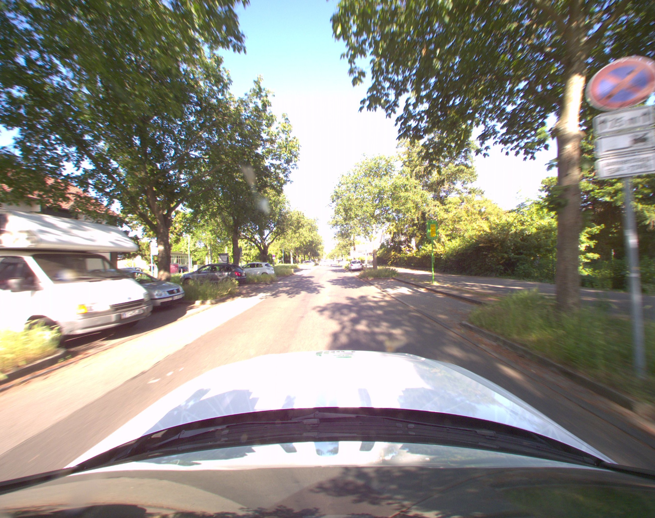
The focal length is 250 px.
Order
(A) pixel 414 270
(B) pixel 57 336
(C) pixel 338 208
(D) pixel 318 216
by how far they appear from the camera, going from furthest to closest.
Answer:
(D) pixel 318 216 > (A) pixel 414 270 > (C) pixel 338 208 > (B) pixel 57 336

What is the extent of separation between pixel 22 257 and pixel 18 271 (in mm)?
511

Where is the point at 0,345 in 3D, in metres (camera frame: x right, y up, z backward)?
(-4.71, -1.24, -3.49)

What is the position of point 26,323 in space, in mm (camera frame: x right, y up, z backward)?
(-5611, -1199, -4501)

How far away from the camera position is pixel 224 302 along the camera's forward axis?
10104 mm

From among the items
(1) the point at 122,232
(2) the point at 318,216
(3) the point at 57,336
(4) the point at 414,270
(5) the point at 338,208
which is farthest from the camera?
(2) the point at 318,216

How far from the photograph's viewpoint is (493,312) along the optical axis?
4.97 metres

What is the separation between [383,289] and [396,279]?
192 inches

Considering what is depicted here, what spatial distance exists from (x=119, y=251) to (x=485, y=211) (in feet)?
70.9

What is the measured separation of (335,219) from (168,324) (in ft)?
104

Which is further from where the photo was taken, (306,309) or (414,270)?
(414,270)

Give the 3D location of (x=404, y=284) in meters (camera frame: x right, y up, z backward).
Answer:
(4.16, -1.54, -14.06)

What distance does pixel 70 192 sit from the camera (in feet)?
35.5

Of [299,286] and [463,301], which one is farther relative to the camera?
[299,286]

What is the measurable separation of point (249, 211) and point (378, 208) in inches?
441

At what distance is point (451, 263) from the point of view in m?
18.7

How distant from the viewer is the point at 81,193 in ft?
40.3

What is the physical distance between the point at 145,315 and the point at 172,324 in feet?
2.95

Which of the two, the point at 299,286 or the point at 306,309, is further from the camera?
the point at 299,286

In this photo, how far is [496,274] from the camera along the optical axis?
46.8 ft

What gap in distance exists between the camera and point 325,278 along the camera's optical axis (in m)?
20.6

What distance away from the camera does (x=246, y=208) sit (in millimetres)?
15201

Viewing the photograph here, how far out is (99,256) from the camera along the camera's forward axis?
6124 millimetres
